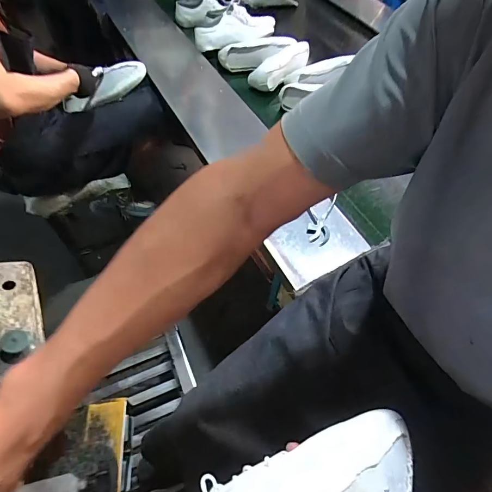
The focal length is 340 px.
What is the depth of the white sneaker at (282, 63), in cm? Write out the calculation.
Edge pixels: (252, 87), (308, 43)
True size across the view ≈ 26.9 cm
Size in pixels = √((308 − 252)² + (87 − 43)²) = 71 px
Depth = focal length × true size / size in pixels = 340 × 26.9 / 71 = 128.8 cm
